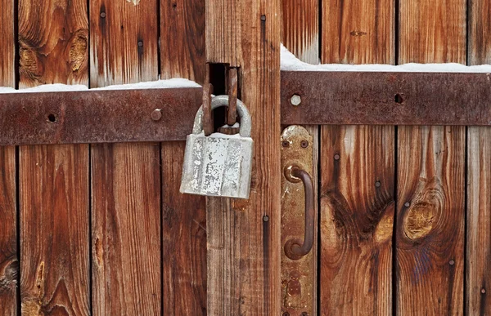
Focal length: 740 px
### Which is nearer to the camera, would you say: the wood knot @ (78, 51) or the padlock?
the padlock

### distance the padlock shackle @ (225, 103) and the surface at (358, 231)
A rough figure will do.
about 26cm

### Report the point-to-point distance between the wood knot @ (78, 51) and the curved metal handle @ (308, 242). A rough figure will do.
about 40cm

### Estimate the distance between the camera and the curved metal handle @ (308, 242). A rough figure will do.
about 92cm

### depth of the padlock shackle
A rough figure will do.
about 89cm

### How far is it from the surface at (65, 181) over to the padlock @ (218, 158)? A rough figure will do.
about 27cm

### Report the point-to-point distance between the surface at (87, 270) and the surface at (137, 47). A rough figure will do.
about 31cm

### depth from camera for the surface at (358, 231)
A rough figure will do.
about 99cm

